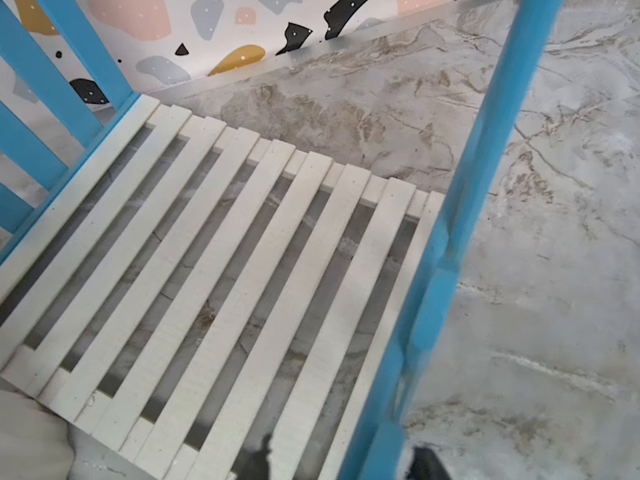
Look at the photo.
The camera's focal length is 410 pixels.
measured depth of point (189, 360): 25.7 cm
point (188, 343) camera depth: 26.2 cm
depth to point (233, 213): 29.4 cm
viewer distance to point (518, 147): 30.1 cm
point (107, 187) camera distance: 32.5 cm
